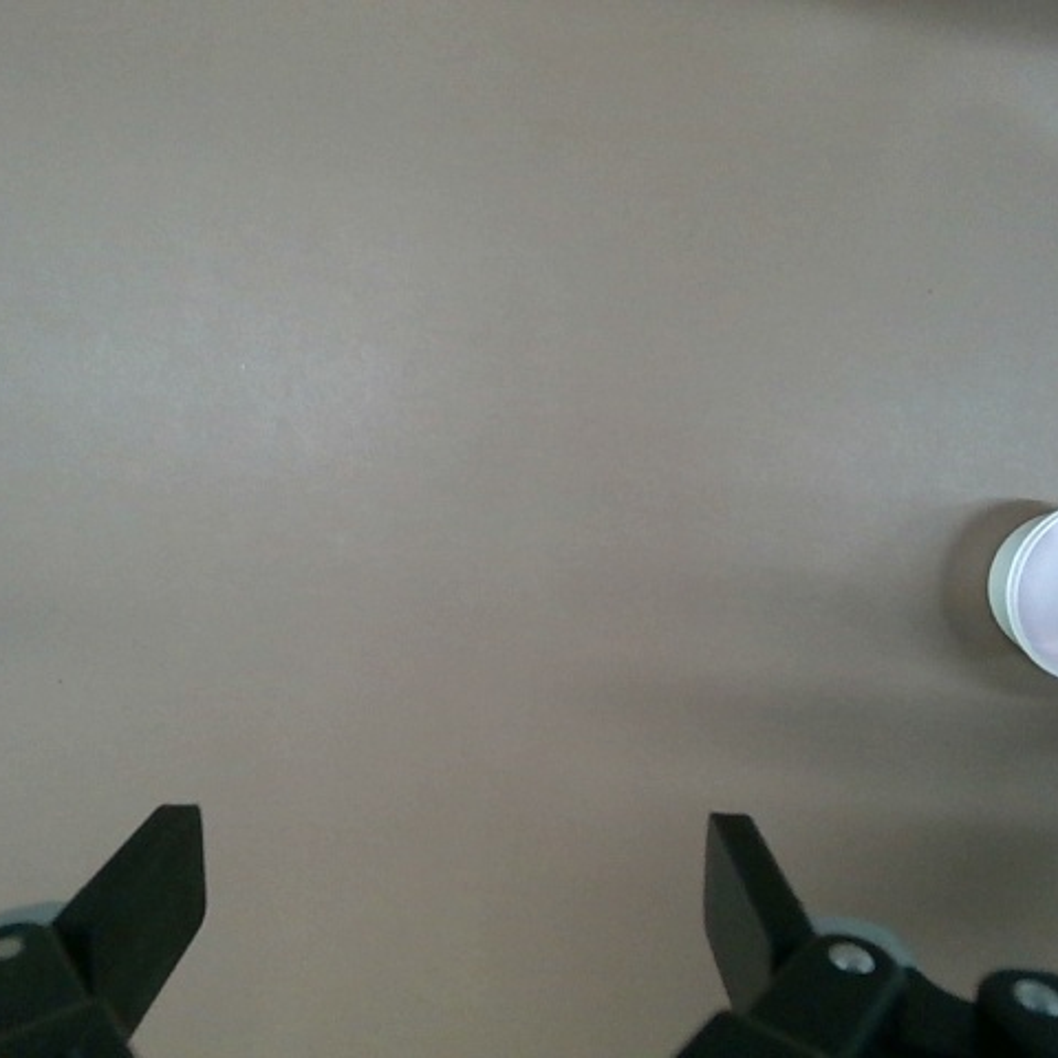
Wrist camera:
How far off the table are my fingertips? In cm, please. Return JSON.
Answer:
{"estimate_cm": 42.3}
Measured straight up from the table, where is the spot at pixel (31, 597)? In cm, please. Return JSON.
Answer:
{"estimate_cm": 0.0}
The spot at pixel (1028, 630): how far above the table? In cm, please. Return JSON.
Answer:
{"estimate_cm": 2.1}
